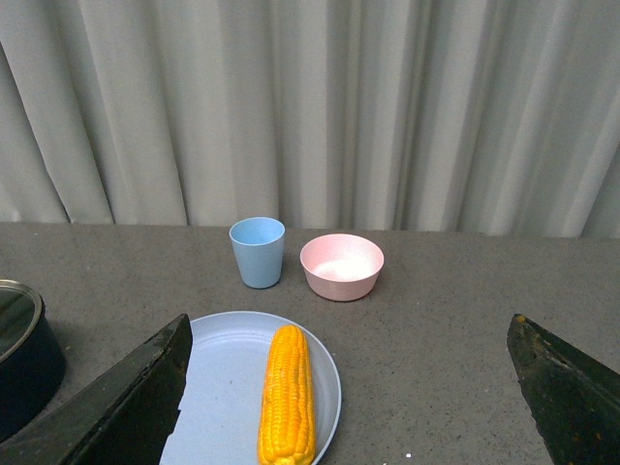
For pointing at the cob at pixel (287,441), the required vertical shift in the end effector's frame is down.
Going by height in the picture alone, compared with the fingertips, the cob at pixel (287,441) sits lower.
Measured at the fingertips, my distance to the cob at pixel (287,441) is 24.9 cm.
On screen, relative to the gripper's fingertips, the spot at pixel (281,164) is higher.
